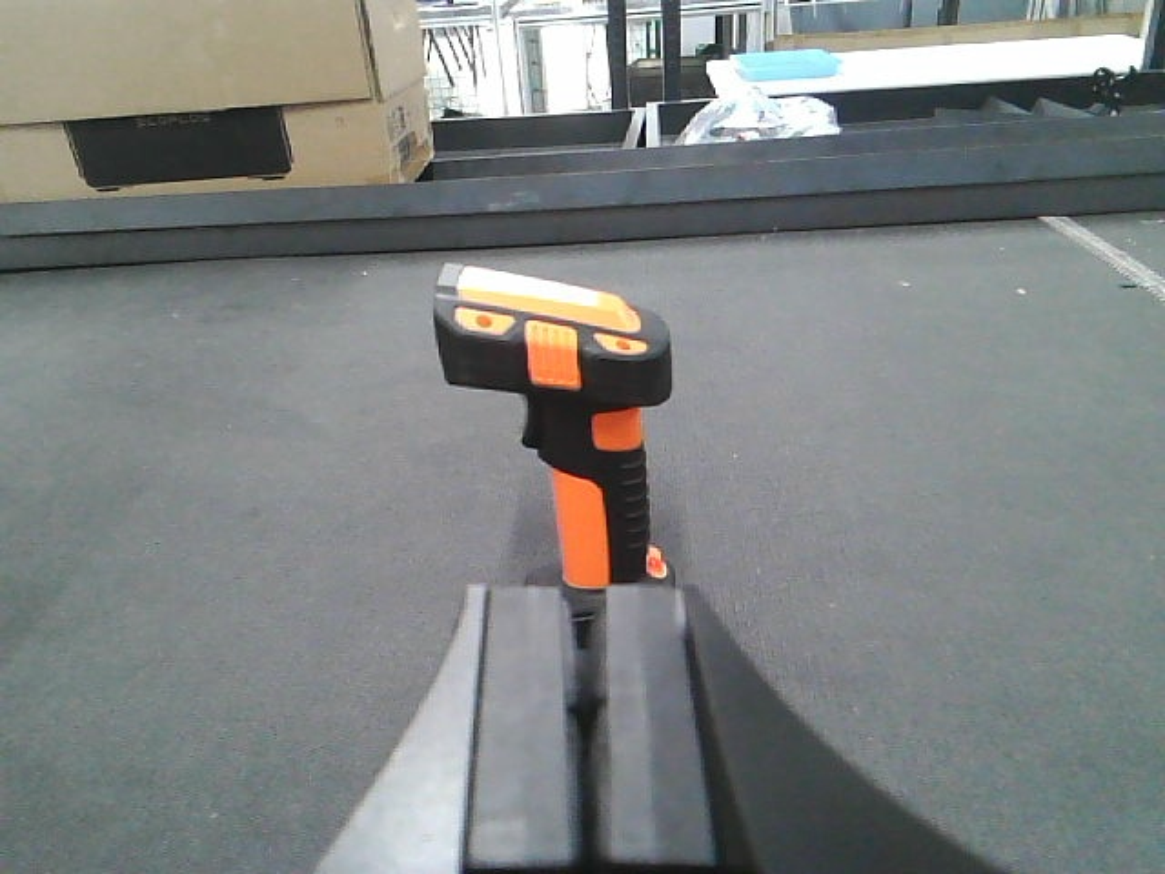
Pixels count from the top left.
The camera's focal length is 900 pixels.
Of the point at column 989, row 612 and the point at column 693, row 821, the point at column 693, row 821 is higher.
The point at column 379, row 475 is 0.000 m above the tabletop.
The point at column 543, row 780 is 0.236 m above the tabletop.
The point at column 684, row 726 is 0.235 m above the tabletop.
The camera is 0.303 m above the tabletop.
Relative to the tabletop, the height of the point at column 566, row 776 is 0.236 m.
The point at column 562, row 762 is 0.236 m above the tabletop.
